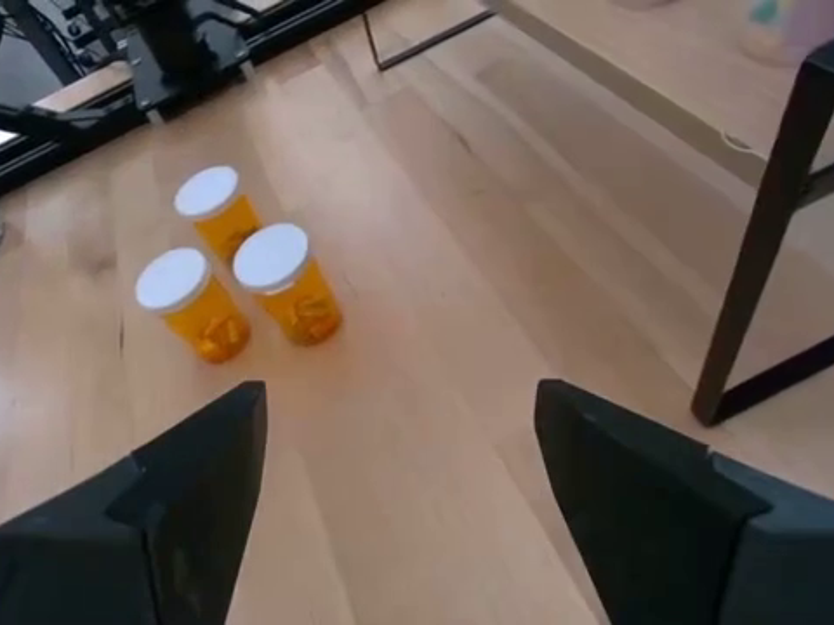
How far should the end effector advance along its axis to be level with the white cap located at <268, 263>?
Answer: 0.209 m
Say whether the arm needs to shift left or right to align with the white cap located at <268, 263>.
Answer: Left
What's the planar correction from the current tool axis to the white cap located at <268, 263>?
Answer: 0.064 m to the left, 0.028 m down
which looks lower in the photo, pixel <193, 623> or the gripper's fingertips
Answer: Pixel <193, 623>
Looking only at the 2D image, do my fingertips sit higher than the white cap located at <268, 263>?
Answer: No
